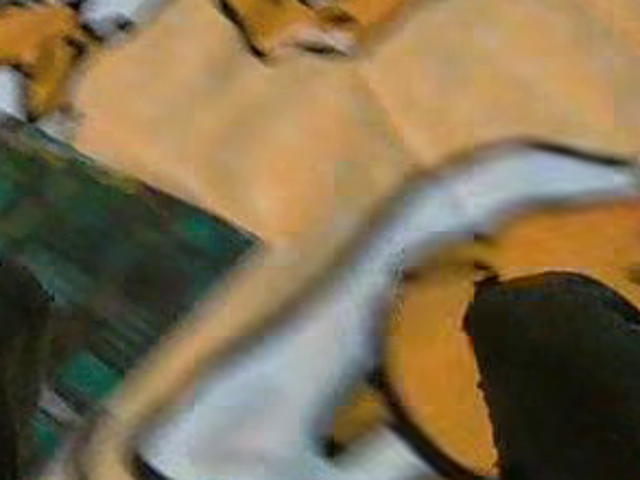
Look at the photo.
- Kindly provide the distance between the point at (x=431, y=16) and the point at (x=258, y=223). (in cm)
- 13.5 cm
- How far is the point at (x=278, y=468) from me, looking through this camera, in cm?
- Close to 22.9 cm.
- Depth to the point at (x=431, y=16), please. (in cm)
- Its depth is about 37.3 cm.
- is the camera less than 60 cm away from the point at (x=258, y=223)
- yes
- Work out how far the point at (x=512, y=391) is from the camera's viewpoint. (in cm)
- It's 9.8 cm away.
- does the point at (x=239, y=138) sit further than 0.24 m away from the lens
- yes
